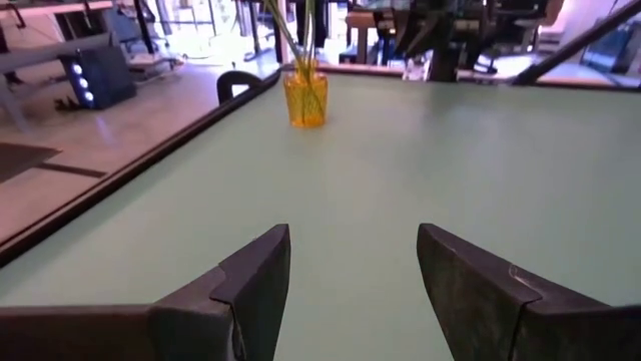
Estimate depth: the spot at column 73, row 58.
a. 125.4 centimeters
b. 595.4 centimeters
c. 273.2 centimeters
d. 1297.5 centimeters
c.
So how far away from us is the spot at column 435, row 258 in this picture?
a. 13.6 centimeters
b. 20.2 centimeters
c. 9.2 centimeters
c.
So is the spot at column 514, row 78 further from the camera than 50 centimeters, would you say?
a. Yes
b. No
a.
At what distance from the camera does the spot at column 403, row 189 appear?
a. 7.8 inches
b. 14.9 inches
b.
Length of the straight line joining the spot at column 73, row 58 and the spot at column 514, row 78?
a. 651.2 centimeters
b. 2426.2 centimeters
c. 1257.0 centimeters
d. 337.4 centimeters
d.
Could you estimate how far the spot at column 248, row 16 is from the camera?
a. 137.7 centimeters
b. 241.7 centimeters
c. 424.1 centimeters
c.
